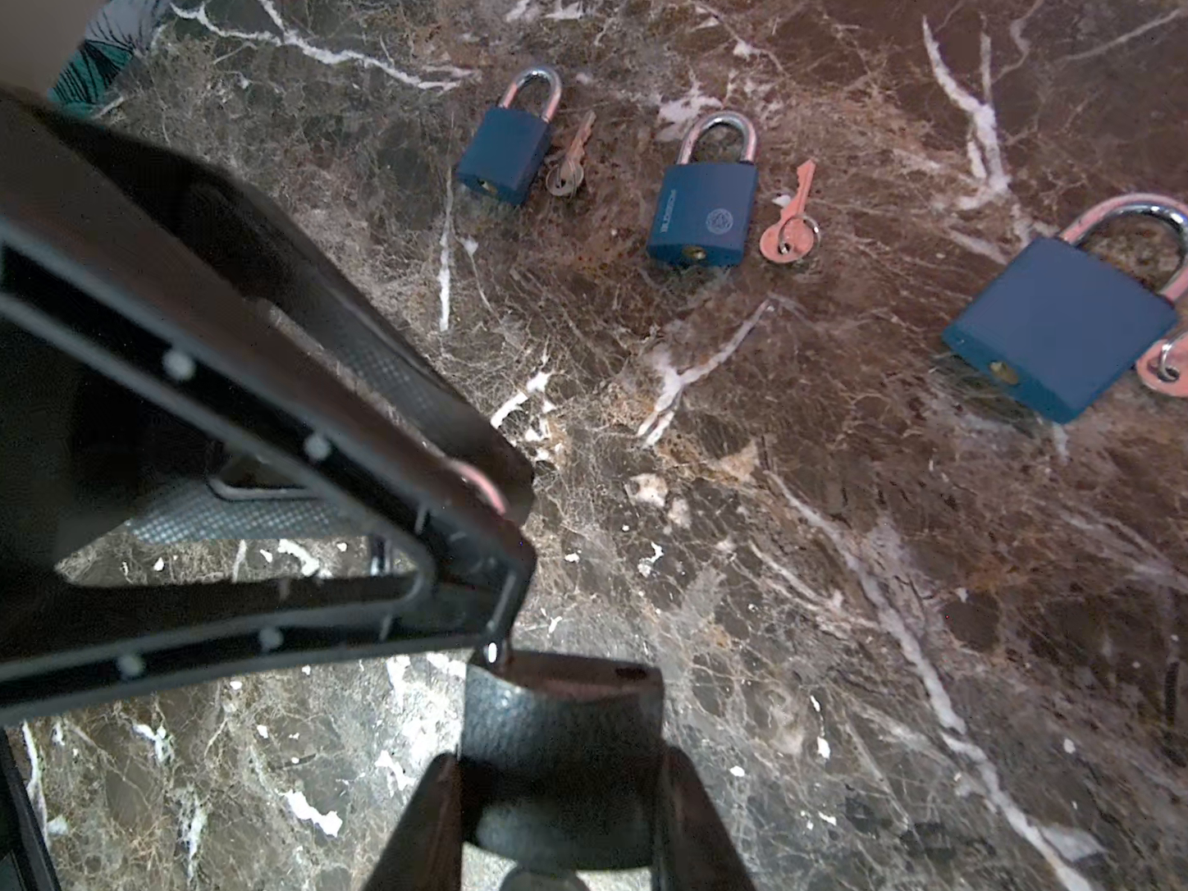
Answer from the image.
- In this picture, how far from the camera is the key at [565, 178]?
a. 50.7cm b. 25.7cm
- b.
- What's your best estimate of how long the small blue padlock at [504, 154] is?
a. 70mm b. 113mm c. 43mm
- a.
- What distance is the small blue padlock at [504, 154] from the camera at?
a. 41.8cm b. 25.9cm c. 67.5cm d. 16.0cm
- b.
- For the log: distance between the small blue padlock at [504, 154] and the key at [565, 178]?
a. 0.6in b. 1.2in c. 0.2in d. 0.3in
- b.
